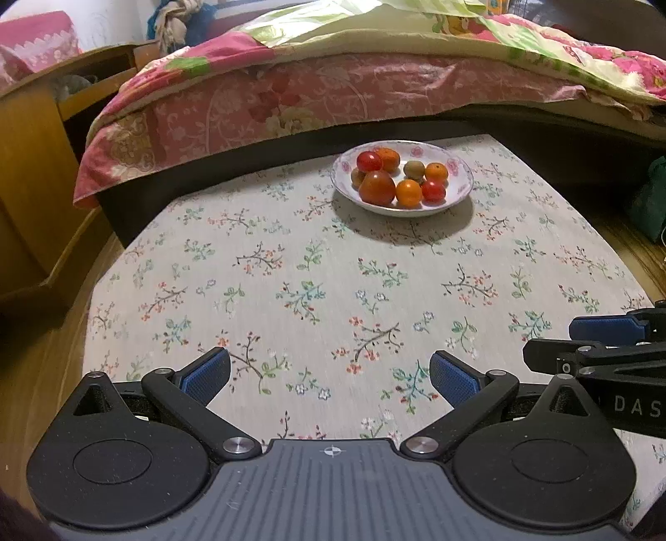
[request] is the pink floral quilt at pixel (271, 100) behind the worktop at pixel (291, 271) depth-wise
(Y/N)
[reply] Y
[request] is point (163, 325) behind point (319, 35) depth-wise
(Y/N)
[reply] N
[request] is point (230, 120) behind point (350, 500) depth-wise
(Y/N)
[reply] Y
[request] is point (508, 283) behind point (272, 430) depth-wise
(Y/N)
[reply] Y
